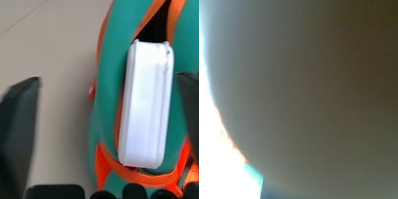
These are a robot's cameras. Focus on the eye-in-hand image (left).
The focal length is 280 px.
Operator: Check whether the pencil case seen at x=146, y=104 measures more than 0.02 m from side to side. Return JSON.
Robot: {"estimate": true}
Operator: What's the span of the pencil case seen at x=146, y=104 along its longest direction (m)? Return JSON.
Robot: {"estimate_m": 0.087}
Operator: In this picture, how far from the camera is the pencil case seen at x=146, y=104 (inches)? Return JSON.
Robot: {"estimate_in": 7.2}
